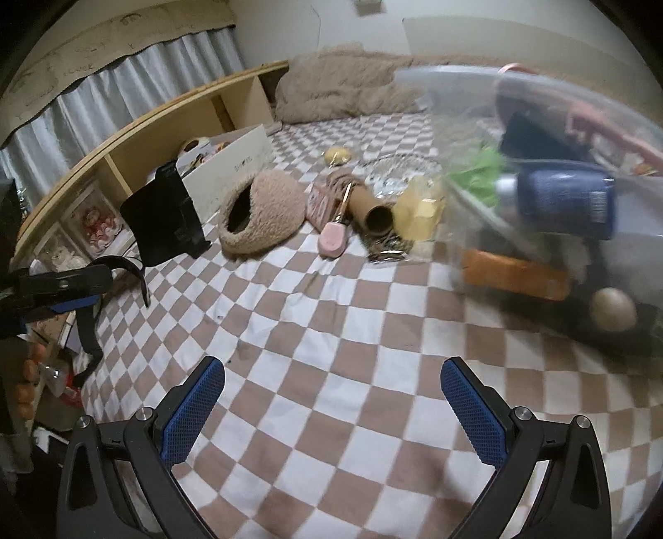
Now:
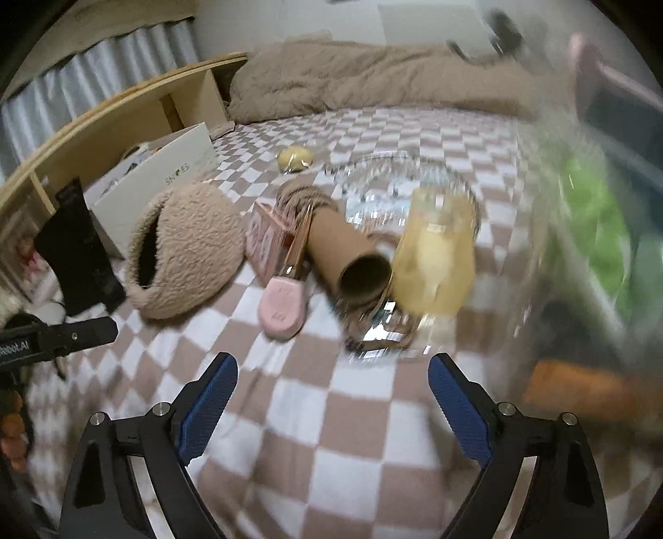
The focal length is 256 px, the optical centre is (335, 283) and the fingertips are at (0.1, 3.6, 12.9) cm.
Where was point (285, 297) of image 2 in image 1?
[335, 232]
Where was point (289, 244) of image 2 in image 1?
[337, 205]
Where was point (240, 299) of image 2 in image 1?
[303, 241]
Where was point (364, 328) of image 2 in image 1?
[379, 249]
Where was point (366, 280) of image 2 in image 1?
[381, 223]
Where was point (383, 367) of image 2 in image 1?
[389, 267]
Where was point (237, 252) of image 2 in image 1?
[302, 213]
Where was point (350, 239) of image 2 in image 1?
[373, 200]
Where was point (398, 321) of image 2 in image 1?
[398, 245]
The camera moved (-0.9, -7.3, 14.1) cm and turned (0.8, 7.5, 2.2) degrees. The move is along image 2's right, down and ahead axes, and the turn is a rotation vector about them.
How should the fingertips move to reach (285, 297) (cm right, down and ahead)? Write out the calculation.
In image 1: (335, 232)
Lens distortion: small
Without the rotation = (335, 232) rotated by (-0.8, -7.5, -2.2) degrees = (299, 236)
Parallax in y = 236 - 297 = -61 px
Pixels from centre = 236 - 283 = -47 px
Depth = (focal length * move down - pixels from centre * move ahead) / parallax = (256 * (-7.3) - (-47) * 14.1) / (-61) = (-1868.8 - (-662.7)) / (-61) = -1206.1 / (-61) = 19.8 cm
Right of the camera = (x - centre x) * depth / focal length = (285 - 335) * 19.8 / 256 = -3.9 cm
Down from the camera = (y - centre y) * depth / focal length = (297 - 283) * 19.8 / 256 = 1.1 cm
From the fingertips = (right, down, depth) - fingertips = (-3.9, 1.1, 19.8) - (0.1, 3.6, 12.9) = (-4.0, -2.5, 6.9) cm
Would the fingertips close on that exact spot? no
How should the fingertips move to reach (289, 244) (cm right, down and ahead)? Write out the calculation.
In image 1: (337, 205)
Lens distortion: too large to triangulate
Depth ~ 21.2 cm
Right of the camera = (x - centre x) * depth / focal length = (289 - 335) * 21.2 / 256 = -3.8 cm
Down from the camera = (y - centre y) * depth / focal length = (244 - 283) * 21.2 / 256 = -3.2 cm
From the fingertips = (right, down, depth) - fingertips = (-3.8, -3.2, 21.2) - (0.1, 3.6, 12.9) = (-3.9, -6.8, 8.3) cm
Would the fingertips close on that exact spot? no
